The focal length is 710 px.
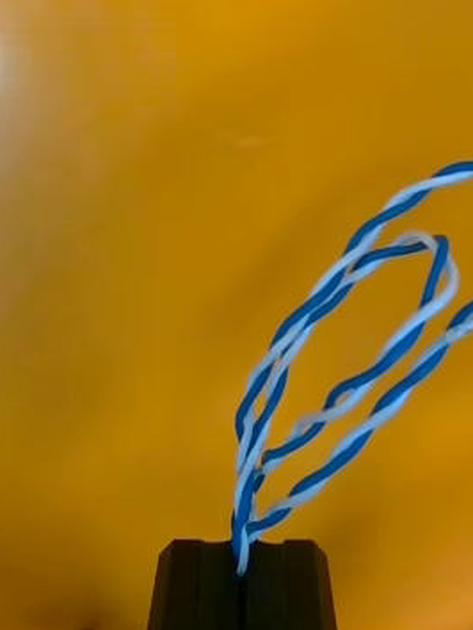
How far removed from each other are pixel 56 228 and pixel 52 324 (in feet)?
0.067

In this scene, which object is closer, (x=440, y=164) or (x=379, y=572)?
(x=440, y=164)

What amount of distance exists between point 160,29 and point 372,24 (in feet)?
0.100

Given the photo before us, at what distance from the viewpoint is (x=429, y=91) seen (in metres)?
0.101

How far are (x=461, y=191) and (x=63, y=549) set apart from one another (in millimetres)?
120

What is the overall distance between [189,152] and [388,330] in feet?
0.158

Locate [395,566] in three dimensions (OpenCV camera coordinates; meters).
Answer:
(0.036, 0.056, 0.166)

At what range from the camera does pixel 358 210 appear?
0.113 m

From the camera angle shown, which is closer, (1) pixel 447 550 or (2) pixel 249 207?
(2) pixel 249 207

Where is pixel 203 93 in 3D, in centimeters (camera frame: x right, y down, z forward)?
(-0.5, -3.3, 10.3)

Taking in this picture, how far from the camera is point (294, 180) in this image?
0.363 ft

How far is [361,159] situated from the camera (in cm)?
10.8

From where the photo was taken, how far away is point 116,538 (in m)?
0.166

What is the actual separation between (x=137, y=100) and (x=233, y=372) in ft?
0.181

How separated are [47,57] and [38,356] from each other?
5.8cm

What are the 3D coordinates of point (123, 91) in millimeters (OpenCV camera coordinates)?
(-17, -34, 103)

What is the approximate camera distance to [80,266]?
12.3cm

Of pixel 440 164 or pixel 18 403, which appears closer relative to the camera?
pixel 440 164

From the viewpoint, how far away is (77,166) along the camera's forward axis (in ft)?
0.364

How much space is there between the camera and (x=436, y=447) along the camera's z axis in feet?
0.471

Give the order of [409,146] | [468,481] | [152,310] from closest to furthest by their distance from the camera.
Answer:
1. [409,146]
2. [152,310]
3. [468,481]

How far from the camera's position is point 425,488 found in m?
0.151

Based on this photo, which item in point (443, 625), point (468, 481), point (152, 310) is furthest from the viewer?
point (443, 625)
